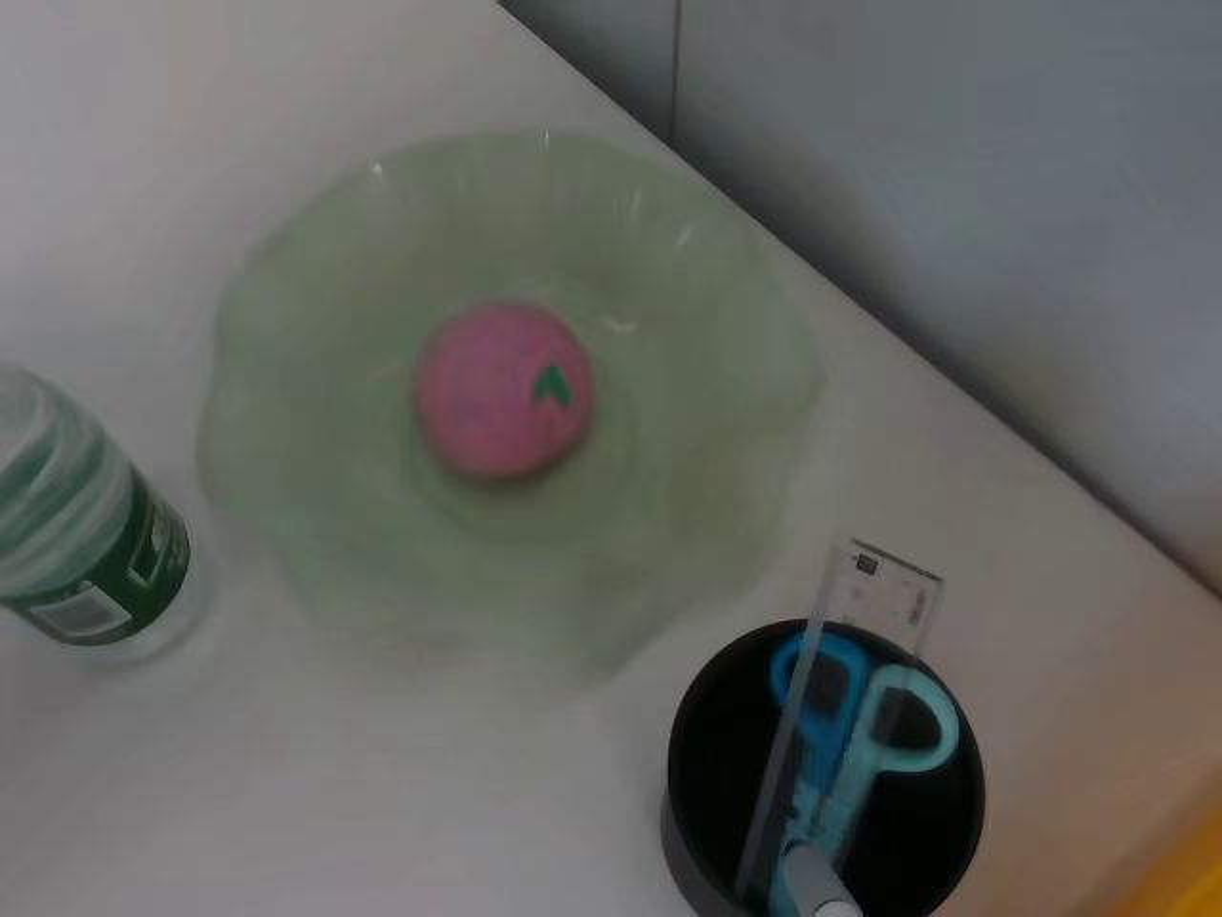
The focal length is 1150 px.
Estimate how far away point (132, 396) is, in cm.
46.9
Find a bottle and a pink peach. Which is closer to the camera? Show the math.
Bottle: pixel (75, 512), depth ≈ 33.6 cm
Pink peach: pixel (505, 386), depth ≈ 40.8 cm
Depths: 33.6 < 40.8
Closer to the camera: bottle
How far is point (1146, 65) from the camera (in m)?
0.328
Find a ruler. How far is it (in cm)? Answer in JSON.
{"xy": [827, 705], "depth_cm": 31.8}
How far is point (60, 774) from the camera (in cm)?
40.5
